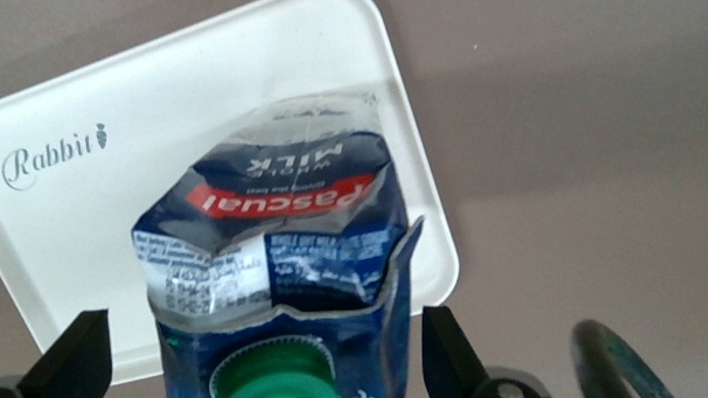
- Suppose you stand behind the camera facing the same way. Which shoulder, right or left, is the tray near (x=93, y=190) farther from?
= right
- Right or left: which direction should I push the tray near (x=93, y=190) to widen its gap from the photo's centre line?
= left
